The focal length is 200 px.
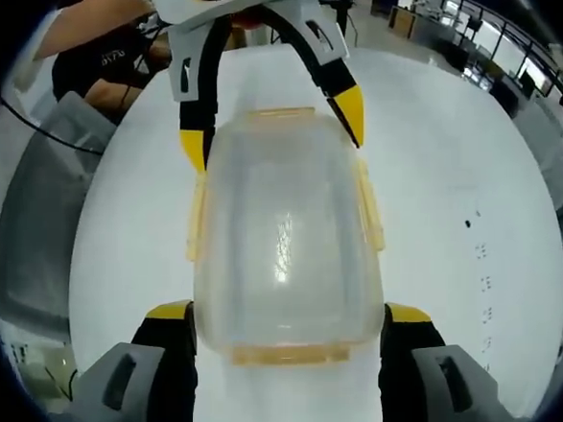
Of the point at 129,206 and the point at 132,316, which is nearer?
the point at 132,316

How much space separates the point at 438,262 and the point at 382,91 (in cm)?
30.1

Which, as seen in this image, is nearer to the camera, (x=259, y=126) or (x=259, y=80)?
(x=259, y=126)

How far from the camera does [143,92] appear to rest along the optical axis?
0.361m

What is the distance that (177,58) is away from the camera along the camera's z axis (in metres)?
0.102

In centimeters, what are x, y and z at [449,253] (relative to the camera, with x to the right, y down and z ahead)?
(19.3, 4.8, 17.1)

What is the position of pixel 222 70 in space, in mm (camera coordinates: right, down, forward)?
(-126, -302, 346)

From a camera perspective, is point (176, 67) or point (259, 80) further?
point (259, 80)

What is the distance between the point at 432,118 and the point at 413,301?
314 mm

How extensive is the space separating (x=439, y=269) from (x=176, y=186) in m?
0.321

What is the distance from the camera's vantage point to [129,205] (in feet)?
0.726

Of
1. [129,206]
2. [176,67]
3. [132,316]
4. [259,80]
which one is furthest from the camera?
[259,80]

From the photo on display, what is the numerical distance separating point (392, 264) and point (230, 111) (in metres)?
0.294

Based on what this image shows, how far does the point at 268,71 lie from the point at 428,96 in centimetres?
33.9

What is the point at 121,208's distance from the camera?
0.724 feet

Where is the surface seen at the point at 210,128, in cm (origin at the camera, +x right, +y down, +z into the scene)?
(-5.3, -6.2, 13.8)

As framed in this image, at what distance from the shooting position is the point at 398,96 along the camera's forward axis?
287 mm

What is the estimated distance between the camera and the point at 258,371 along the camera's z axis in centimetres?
14.1

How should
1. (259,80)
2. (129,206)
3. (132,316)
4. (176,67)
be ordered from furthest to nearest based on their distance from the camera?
(259,80)
(129,206)
(132,316)
(176,67)

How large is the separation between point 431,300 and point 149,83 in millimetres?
711

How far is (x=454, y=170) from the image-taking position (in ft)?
0.711

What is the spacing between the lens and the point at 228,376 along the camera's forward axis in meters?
0.139

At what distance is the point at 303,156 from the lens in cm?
17.9
